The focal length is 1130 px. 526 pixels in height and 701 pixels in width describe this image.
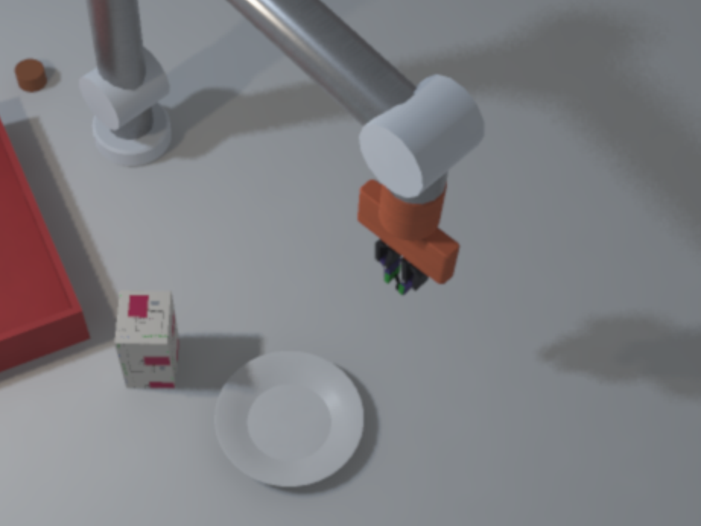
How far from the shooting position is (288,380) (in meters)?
1.508

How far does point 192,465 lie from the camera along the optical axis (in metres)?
1.442

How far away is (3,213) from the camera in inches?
64.21

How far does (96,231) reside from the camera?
1.627 meters

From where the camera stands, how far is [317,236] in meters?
1.643

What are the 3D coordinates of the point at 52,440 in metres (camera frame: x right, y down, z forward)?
(-0.384, 0.228, 1.451)

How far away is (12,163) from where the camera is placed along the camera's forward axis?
1591 mm

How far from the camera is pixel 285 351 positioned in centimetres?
151.5

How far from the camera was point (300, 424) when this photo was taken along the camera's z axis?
1.476 m

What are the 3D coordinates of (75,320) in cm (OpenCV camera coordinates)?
(-36.0, 7.5, 147.9)

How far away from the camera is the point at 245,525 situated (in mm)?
1403
